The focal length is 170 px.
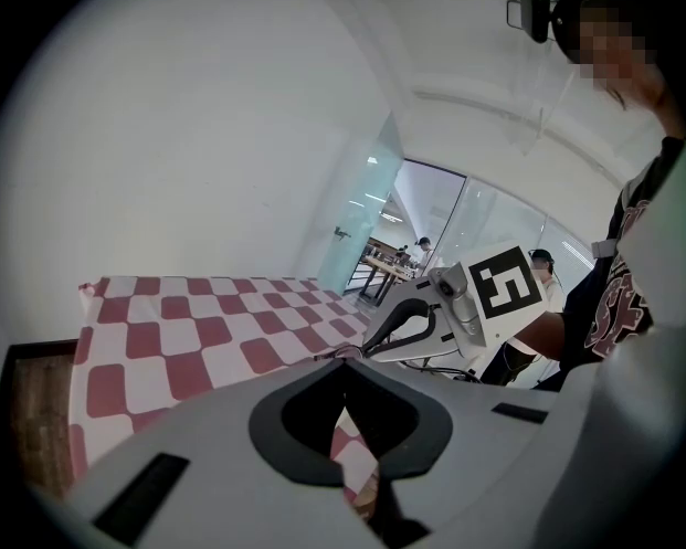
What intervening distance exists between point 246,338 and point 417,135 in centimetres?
292.6

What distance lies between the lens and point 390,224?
307.7 centimetres

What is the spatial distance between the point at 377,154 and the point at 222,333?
1968mm

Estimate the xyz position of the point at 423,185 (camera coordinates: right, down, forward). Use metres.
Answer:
(1.200, -1.342, 2.178)

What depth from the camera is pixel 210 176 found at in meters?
0.657

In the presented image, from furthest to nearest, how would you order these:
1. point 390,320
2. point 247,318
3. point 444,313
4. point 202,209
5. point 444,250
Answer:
1. point 444,250
2. point 202,209
3. point 247,318
4. point 390,320
5. point 444,313

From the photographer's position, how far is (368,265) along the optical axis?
3.359 metres

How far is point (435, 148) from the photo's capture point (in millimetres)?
1790

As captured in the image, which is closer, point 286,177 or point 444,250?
point 286,177

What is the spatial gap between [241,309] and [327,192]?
4.268 feet

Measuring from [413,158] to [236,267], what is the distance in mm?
2504

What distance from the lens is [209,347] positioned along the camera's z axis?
0.245 metres

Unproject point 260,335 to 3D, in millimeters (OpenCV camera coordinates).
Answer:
(-185, 135, 338)

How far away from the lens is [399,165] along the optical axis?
6.595 ft

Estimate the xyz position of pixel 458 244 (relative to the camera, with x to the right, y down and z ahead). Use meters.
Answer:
(1.458, -0.379, 1.837)

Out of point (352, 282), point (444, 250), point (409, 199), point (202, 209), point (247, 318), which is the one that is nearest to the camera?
point (247, 318)

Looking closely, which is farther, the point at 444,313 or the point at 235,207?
the point at 235,207

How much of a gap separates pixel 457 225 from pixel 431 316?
2234mm

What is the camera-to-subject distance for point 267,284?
56.7cm

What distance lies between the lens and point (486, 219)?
5.392 ft

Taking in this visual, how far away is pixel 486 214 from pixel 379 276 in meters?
2.418

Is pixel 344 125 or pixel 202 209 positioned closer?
pixel 202 209

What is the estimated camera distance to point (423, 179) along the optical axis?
7.049 ft
